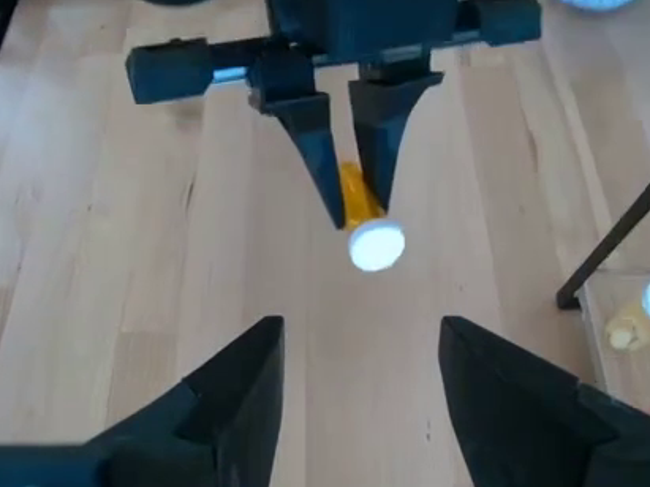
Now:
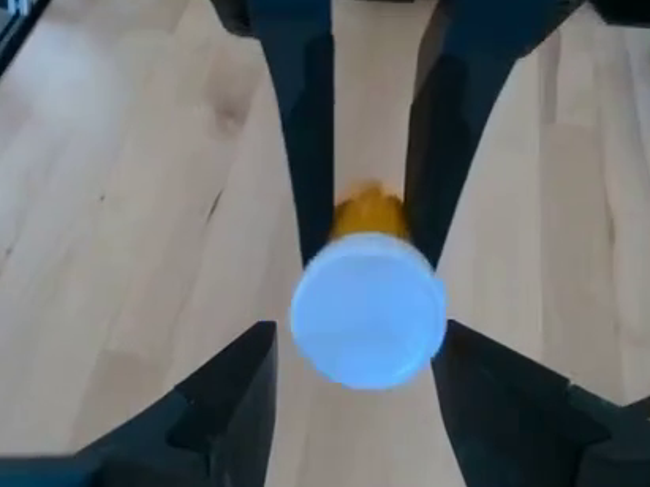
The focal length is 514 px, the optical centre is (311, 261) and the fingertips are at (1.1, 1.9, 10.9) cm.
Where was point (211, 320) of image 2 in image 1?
[208, 290]
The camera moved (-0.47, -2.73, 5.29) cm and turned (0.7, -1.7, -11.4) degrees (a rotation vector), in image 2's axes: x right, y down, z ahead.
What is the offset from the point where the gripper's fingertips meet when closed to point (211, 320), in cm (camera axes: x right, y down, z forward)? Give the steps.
Match in image 1: (208, 290)
Lens distortion: small
With the camera's turn undone = (208, 290) rotated by (-0.7, 1.7, 11.4) degrees = (219, 277)
Parallax in y = 277 - 320 = -43 px
Pixels from centre = 277 - 261 = 16 px
Depth = (focal length · move down - pixels from centre · move ahead) / parallax = (514 · (-2.73) - 16 · 5.29) / (-43) = (-1403.22 - 84.64) / (-43) = -1487.86 / (-43) = 34.6 cm
Right of the camera = (x - centre x) · depth / focal length = (211 - 311) · 34.6 / 514 = -6.7 cm
Down from the camera = (y - centre y) · depth / focal length = (320 - 261) · 34.6 / 514 = 4.0 cm
From the fingertips = (right, down, depth) - fingertips = (-6.7, 4.0, 34.6) - (1.1, 1.9, 10.9) = (-7.8, 2.1, 23.7) cm
Between the fingers? no
